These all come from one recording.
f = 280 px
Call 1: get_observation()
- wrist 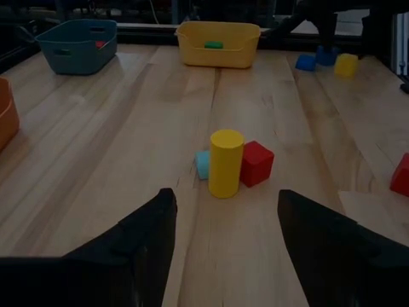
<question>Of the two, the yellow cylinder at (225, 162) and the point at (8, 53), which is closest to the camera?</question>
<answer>yellow cylinder at (225, 162)</answer>
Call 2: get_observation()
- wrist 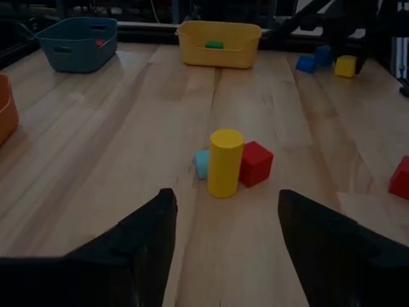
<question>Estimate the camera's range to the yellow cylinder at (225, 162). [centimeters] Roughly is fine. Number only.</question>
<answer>23</answer>
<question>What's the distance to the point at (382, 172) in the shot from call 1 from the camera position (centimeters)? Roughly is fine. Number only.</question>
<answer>29</answer>
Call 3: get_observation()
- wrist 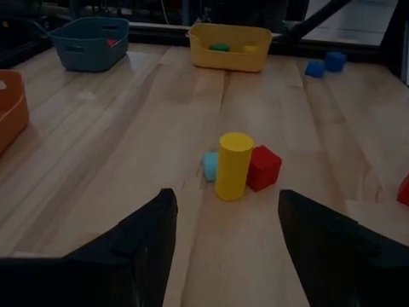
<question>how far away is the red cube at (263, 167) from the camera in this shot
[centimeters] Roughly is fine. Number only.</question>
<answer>25</answer>
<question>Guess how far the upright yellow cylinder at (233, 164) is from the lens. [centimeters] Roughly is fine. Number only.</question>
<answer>23</answer>
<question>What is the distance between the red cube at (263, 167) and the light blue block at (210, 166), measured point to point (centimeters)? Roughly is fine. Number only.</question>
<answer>5</answer>
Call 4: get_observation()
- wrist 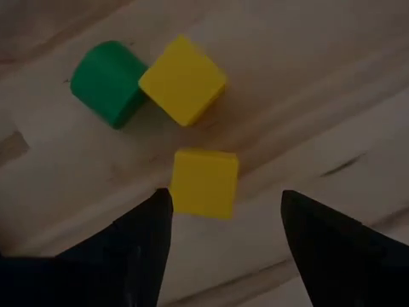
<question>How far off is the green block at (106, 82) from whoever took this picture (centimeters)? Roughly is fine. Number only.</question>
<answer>12</answer>
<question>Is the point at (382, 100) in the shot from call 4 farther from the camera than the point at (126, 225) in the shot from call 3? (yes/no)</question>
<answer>Yes</answer>
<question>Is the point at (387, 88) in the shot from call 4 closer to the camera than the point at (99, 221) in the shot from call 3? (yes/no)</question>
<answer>Yes</answer>
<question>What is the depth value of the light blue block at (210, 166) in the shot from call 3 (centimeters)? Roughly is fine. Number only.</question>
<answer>28</answer>
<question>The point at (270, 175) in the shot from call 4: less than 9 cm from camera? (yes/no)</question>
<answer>No</answer>
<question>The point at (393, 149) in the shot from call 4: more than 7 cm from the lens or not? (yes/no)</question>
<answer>Yes</answer>
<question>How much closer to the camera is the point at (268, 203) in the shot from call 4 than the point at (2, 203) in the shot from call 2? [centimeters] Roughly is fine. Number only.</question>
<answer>10</answer>
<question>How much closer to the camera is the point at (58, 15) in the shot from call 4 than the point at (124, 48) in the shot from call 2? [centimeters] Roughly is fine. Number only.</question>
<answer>45</answer>
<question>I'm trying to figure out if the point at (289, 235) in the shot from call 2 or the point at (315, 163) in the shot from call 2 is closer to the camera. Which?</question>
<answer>point at (289, 235) in the shot from call 2</answer>
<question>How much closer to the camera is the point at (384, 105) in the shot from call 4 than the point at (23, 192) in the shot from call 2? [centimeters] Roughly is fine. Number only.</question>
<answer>12</answer>
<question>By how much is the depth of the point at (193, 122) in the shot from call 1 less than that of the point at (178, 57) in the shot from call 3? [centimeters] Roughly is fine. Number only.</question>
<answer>20</answer>
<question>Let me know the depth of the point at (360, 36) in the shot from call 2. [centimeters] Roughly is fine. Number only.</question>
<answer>62</answer>
